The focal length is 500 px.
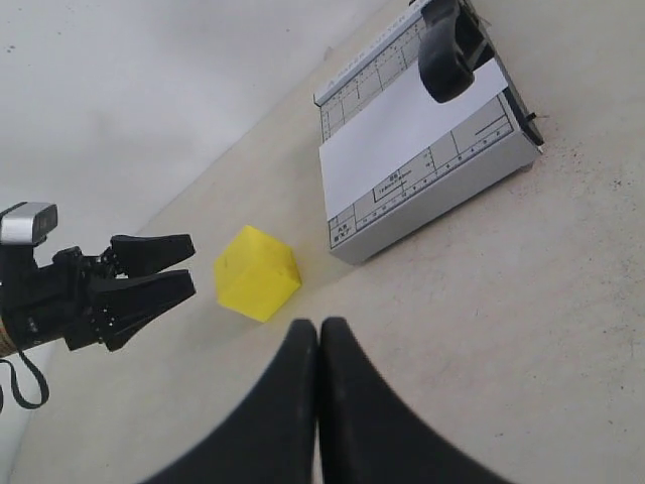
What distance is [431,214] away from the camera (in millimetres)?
388

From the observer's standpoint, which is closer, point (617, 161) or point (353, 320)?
point (617, 161)

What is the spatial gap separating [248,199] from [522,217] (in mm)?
415

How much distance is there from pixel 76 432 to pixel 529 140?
2.479 feet

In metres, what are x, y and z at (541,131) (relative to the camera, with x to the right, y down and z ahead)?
(0.160, -0.064, 0.361)

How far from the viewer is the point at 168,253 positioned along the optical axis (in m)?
0.476

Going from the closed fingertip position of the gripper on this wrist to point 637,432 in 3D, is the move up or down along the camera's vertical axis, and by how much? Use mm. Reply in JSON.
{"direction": "down", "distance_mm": 69}

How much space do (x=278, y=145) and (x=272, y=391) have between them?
0.615m

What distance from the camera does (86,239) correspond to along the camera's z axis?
968 millimetres

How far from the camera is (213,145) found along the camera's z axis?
31.72 inches

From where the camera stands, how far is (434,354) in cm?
34.4

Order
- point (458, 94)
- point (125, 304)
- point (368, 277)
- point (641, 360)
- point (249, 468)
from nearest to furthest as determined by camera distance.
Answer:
1. point (249, 468)
2. point (458, 94)
3. point (641, 360)
4. point (125, 304)
5. point (368, 277)

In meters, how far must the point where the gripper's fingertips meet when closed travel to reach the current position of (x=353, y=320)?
0.305

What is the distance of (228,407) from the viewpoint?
0.497m

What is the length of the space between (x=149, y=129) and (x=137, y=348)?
330mm

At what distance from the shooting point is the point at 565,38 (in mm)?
384

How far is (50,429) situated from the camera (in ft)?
2.768

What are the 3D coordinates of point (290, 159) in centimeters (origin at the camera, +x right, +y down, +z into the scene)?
(-3.8, -7.9, 63.8)

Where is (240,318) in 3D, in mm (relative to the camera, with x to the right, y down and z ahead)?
(-90, 109, 555)

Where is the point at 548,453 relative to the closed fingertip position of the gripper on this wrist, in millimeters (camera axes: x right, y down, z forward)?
(120, 90, 143)

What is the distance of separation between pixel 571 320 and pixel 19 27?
700 mm

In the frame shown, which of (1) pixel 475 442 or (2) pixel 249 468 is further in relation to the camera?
(1) pixel 475 442

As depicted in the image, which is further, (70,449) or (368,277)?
(70,449)

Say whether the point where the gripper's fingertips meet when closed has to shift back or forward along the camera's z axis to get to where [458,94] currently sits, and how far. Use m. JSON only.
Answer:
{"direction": "forward", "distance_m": 0.091}

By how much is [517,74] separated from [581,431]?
0.273 meters

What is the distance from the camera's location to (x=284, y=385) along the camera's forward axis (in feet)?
0.280

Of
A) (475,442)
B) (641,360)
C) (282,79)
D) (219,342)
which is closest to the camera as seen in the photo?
(641,360)
